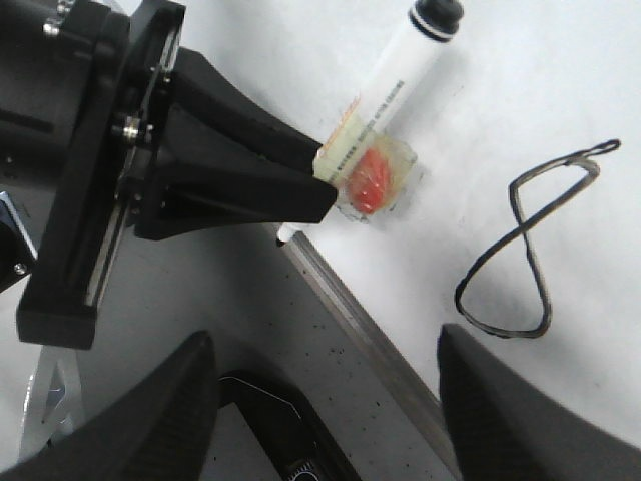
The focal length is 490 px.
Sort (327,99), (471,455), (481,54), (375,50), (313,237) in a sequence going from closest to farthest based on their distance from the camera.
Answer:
(471,455), (481,54), (375,50), (327,99), (313,237)

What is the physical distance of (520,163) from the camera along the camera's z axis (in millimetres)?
183

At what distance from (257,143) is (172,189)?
36 millimetres

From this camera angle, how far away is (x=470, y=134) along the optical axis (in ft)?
0.634

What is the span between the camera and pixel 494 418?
0.080m

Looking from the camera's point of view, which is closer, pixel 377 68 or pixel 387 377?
pixel 377 68

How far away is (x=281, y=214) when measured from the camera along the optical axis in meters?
0.196

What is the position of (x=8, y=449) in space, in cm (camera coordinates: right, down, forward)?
(-26.1, 18.1, 40.7)

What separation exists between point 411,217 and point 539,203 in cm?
5.7

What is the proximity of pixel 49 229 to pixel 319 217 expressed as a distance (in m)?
0.102

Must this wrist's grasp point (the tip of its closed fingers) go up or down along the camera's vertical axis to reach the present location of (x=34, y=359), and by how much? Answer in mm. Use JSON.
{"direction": "down", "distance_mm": 73}

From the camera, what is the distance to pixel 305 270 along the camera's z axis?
27.6 cm

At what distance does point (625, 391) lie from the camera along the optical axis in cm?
17.5

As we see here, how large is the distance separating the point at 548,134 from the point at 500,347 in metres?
0.088

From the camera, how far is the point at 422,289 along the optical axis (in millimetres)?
226

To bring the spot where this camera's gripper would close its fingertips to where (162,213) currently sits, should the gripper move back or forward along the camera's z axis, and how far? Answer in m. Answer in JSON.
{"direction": "forward", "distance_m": 0.060}

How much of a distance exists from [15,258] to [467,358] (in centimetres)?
42.1

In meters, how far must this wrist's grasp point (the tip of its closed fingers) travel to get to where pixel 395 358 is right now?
0.137

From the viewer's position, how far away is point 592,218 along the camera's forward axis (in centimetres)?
17.0

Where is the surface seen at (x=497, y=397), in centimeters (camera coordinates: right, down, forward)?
(2.8, 2.7, 8.0)

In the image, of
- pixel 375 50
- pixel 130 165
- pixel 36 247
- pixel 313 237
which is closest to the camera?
pixel 130 165

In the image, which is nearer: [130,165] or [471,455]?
[471,455]

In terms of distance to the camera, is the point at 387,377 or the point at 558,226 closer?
the point at 558,226

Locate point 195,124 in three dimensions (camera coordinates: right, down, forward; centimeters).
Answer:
(-4.5, -3.7, 17.4)

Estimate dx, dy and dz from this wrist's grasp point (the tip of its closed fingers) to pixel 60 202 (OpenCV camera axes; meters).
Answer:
(-0.072, -0.039, 0.017)

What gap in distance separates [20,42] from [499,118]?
0.522 feet

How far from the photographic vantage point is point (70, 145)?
0.142m
